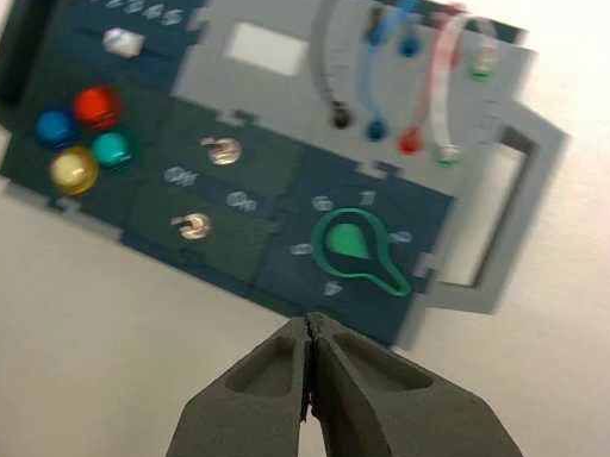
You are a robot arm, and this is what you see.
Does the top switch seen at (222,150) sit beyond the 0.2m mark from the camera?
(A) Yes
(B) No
(A)
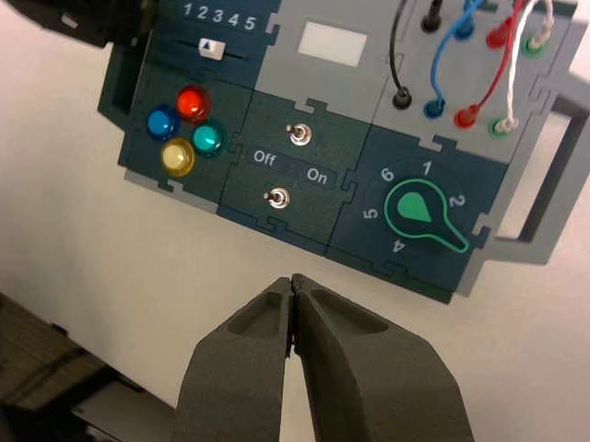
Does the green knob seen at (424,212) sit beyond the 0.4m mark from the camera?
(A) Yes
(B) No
(B)
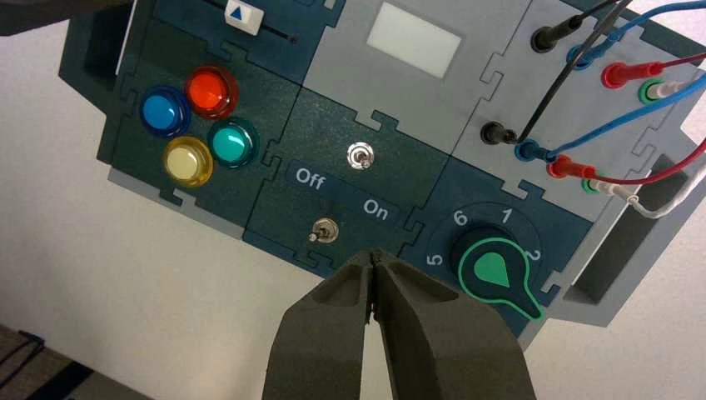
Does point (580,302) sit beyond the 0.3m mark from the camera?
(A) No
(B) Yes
(A)
